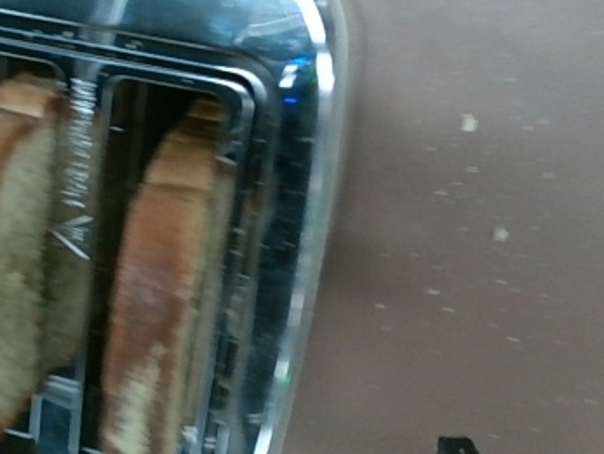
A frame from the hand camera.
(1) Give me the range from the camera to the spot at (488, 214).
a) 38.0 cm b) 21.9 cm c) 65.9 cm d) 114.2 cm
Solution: a) 38.0 cm
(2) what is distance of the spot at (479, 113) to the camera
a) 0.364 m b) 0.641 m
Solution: a) 0.364 m
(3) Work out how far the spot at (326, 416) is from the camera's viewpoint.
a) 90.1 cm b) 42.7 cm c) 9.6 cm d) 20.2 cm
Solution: b) 42.7 cm
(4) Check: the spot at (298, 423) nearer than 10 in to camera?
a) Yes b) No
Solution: b) No
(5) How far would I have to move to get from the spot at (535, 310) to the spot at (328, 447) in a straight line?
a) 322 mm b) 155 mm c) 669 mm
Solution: b) 155 mm
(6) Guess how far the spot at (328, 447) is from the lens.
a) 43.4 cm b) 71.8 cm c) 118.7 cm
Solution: a) 43.4 cm
